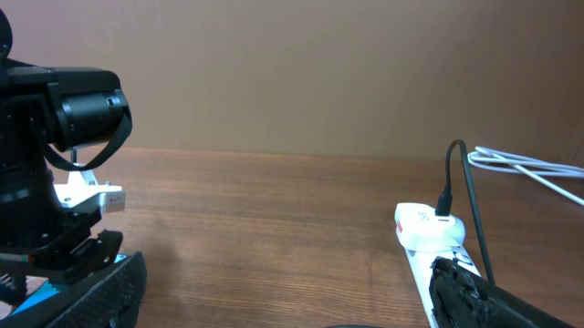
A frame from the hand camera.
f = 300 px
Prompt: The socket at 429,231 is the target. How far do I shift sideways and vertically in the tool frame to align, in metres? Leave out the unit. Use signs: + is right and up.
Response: +0.153, -0.132

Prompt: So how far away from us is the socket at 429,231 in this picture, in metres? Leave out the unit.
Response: 0.324

